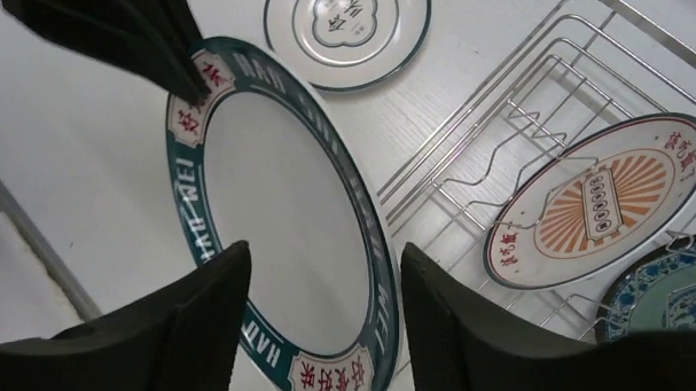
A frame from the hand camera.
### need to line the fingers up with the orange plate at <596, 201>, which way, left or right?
Right!

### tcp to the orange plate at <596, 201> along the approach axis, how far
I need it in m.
About 0.134 m, forward only.

